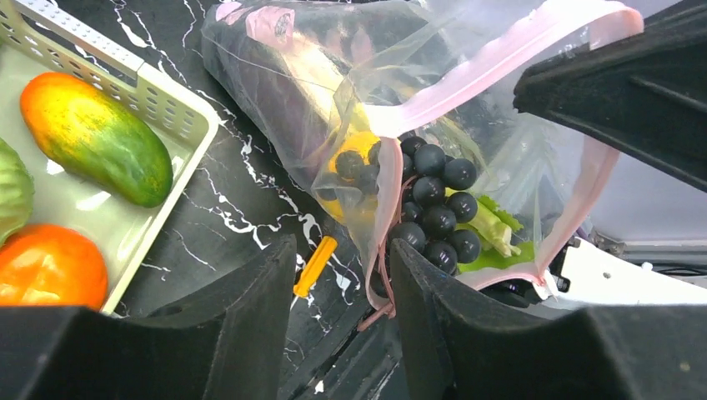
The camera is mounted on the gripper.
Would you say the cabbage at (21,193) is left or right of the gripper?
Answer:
Left
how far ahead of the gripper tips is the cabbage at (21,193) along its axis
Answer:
58 millimetres
